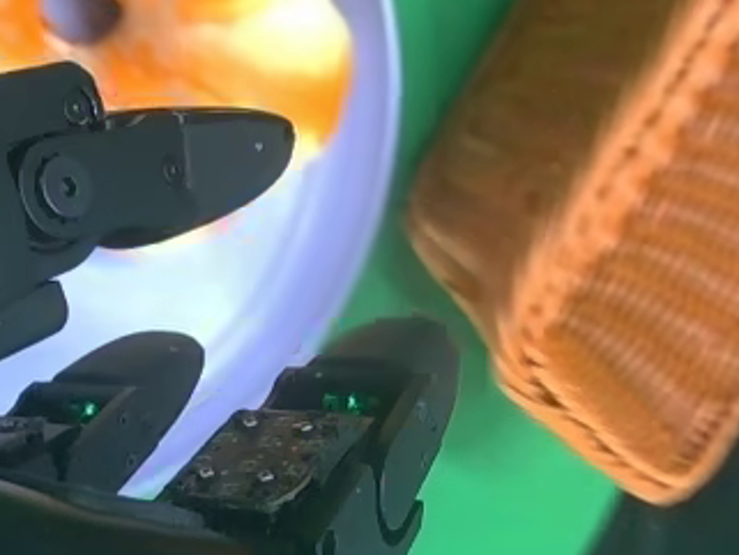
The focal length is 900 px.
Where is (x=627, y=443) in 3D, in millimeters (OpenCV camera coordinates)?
(96, 62, 341)

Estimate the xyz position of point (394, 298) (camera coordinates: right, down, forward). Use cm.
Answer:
(0.9, 0.8, 34.8)

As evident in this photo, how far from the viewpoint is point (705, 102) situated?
42.3cm

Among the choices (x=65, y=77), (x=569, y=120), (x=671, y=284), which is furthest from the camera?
(x=671, y=284)

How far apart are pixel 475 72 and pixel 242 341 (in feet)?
0.420

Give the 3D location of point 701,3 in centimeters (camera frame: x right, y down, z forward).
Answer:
(9.1, -7.5, 26.3)

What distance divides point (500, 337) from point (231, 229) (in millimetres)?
86

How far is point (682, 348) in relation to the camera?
39.2 centimetres

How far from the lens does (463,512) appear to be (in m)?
0.437

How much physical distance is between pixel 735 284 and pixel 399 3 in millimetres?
196

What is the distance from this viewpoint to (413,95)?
32.0 cm

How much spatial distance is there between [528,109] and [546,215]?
1.88 inches

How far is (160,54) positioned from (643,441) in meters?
0.254

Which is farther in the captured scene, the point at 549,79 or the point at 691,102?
the point at 691,102

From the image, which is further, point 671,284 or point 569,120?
point 671,284

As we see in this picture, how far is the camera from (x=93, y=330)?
0.253 meters

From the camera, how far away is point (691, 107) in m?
0.423

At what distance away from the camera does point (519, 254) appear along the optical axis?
0.261 metres

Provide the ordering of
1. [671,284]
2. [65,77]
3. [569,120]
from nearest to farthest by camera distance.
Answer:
[65,77]
[569,120]
[671,284]

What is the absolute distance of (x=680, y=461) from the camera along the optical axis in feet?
1.247

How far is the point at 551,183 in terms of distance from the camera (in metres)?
0.263

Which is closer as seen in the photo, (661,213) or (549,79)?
(549,79)

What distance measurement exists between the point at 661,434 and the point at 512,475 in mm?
98
